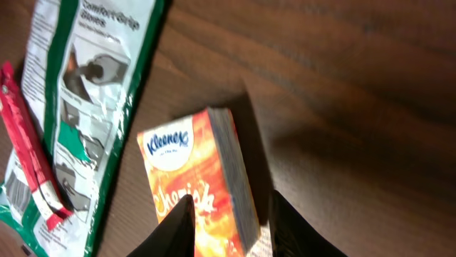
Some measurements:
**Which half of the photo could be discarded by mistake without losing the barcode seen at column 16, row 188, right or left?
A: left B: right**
B

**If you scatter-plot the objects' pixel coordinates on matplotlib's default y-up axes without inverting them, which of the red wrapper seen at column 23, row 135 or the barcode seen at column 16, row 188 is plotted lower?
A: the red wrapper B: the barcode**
A

